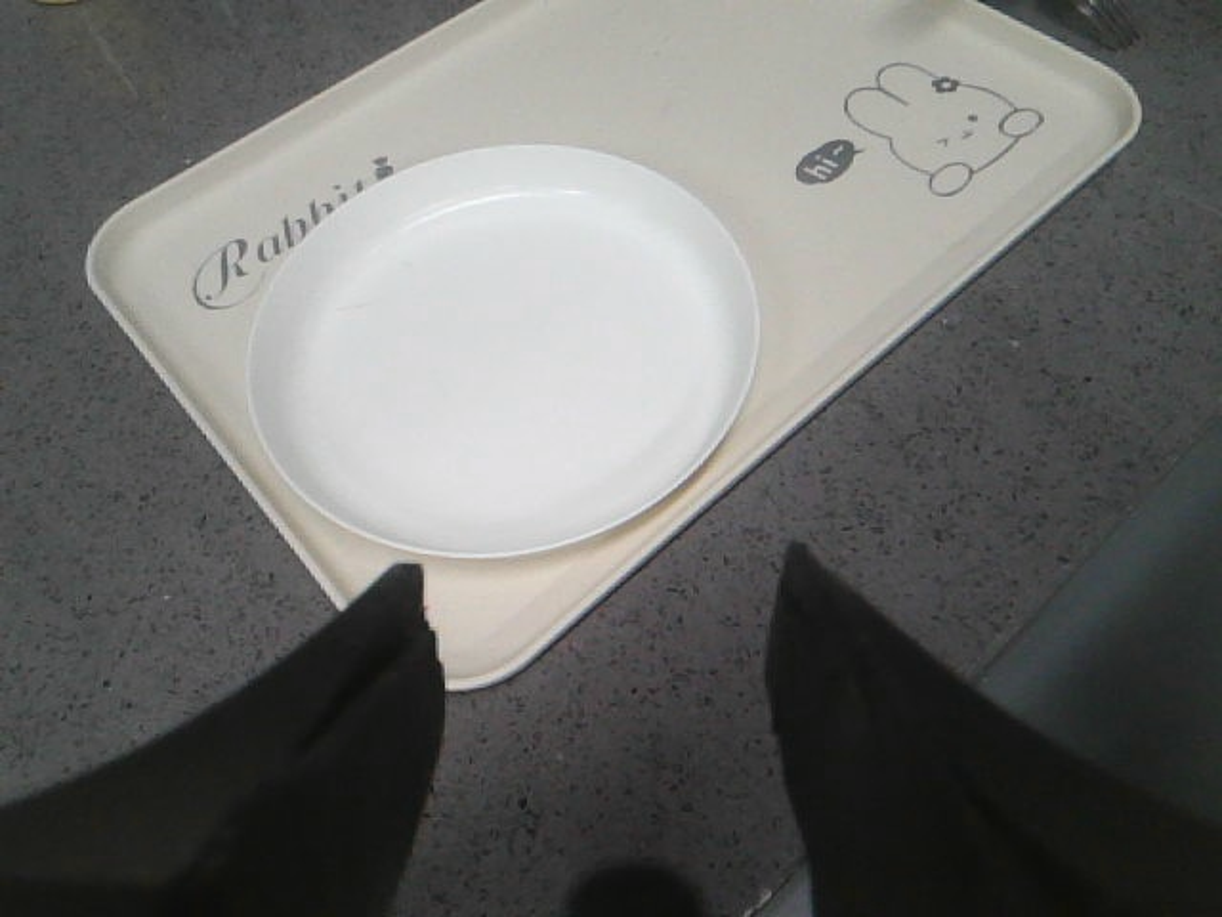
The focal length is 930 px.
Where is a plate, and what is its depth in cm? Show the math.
Pixel: (503, 352)
Endpoints: (249, 351), (755, 351)
Span in pixels = 755 - 249 = 506 px
Actual span ≈ 18.3 cm
Depth = focal length · actual span / span in pixels = 930 · 18.3 / 506 = 33.6 cm
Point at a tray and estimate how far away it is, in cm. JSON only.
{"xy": [875, 144], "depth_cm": 40.1}
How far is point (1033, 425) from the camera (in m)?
0.326
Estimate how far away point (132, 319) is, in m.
0.372
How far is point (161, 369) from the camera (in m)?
0.349
